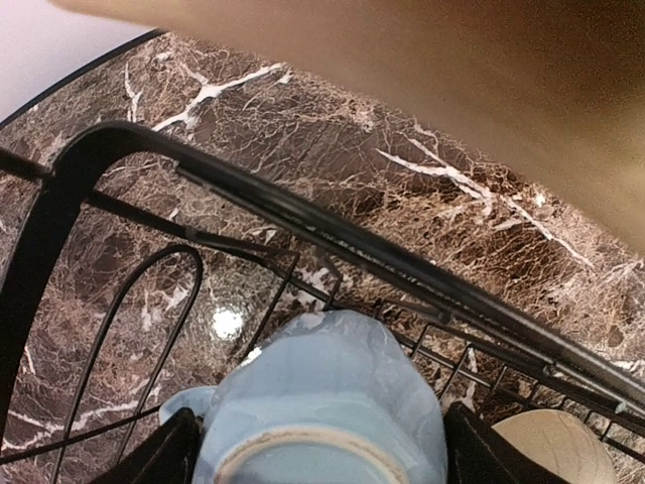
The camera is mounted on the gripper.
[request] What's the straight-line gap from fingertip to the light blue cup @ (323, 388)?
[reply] 3 centimetres
